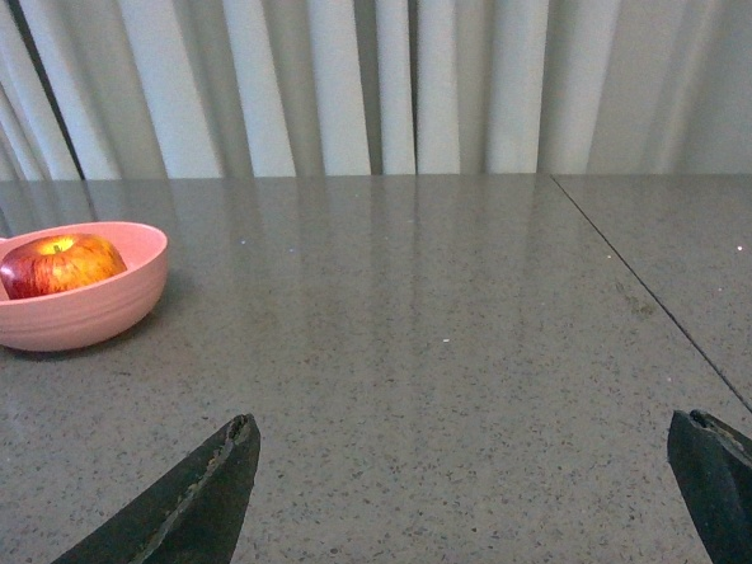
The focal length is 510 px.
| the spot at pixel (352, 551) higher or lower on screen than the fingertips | Lower |
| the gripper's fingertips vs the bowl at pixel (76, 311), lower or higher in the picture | Lower |
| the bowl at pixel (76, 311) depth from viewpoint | 11.8 inches |
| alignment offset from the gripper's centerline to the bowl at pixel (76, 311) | Left 8.1 inches / down 3.2 inches |
